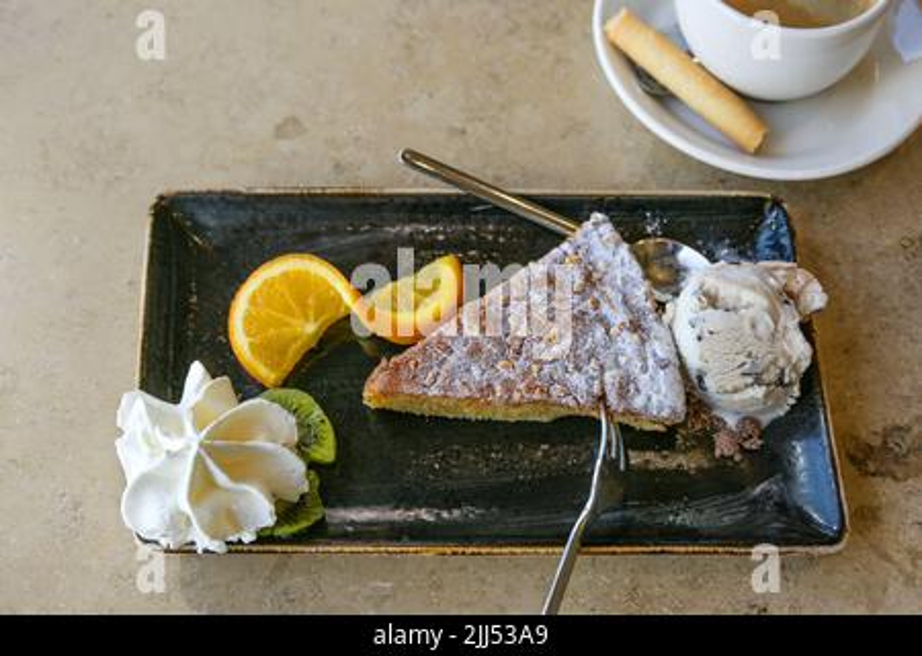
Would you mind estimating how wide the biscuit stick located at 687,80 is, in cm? around 1.6 cm
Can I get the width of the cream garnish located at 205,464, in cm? around 7.1 cm
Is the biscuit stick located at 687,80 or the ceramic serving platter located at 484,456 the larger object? the ceramic serving platter
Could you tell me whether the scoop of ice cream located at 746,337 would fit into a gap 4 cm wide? no
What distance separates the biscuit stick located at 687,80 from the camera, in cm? around 70.2 cm
